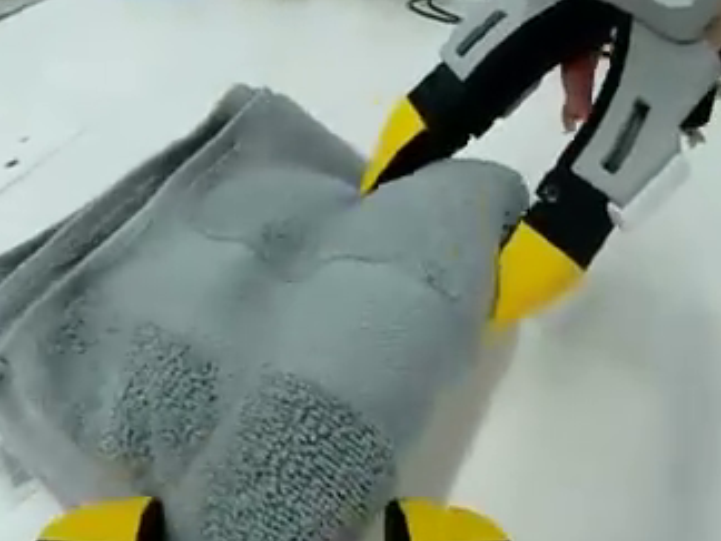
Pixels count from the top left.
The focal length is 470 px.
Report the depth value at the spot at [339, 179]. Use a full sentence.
Relative to the camera, the spot at [339, 179] sits at a depth of 21 cm.
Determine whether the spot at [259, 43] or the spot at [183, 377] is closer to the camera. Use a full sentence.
Between the spot at [183, 377] and the spot at [259, 43], the nearer to the camera turns out to be the spot at [183, 377].
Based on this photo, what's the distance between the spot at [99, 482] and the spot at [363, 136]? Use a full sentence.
The estimated distance from the spot at [363, 136] to the spot at [99, 482] is 24 cm.
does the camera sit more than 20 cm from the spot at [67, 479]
Nope.
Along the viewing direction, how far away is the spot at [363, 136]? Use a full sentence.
The z-distance from the camera to the spot at [363, 136] is 29 cm.
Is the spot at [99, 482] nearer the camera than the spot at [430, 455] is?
Yep.
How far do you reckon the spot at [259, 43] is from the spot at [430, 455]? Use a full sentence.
The Euclidean distance from the spot at [259, 43] to the spot at [430, 455] measures 39 cm.
